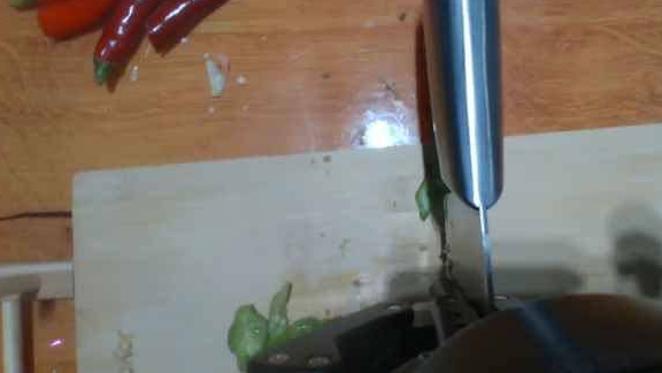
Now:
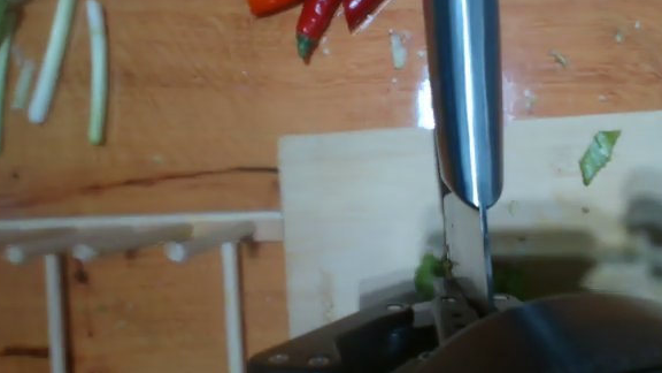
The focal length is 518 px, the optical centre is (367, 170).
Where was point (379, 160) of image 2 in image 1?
[186, 201]
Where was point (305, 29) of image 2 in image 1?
[103, 53]
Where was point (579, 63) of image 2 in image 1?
[411, 91]
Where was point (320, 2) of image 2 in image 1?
[122, 24]
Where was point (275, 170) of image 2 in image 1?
[69, 214]
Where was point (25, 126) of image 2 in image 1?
out of view
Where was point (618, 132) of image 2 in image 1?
hidden
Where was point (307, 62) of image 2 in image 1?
[111, 91]
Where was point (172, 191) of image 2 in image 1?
out of view
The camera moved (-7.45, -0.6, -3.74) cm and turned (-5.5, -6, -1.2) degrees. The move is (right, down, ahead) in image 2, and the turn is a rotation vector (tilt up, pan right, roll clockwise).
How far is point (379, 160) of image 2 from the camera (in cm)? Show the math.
Same point in image 1: (186, 201)
Lens distortion: small
With the camera's turn undone = (186, 201) rotated by (5.5, 6, 1.2) degrees = (245, 148)
Shift in x = 245 - 379 = -134 px
Pixels from centre = 245 - 367 = -122 px
Depth = (focal length * move right - pixels from centre * move ahead) / shift = (518 * (-7.45) - (-122) * (-3.74)) / (-134) = (-3859.1 - 456.28) / (-134) = -4315.38 / (-134) = 32.2 cm
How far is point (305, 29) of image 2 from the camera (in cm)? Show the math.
Same point in image 1: (103, 53)
Lens distortion: small
With the camera's turn undone = (103, 53) rotated by (5.5, 6, 1.2) degrees = (165, 1)
Shift in x = 165 - 305 = -140 px
Pixels from centre = 165 - 367 = -202 px
Depth = (focal length * move right - pixels from centre * move ahead) / shift = (518 * (-7.45) - (-202) * (-3.74)) / (-140) = (-3859.1 - 755.48) / (-140) = -4614.58 / (-140) = 33.0 cm
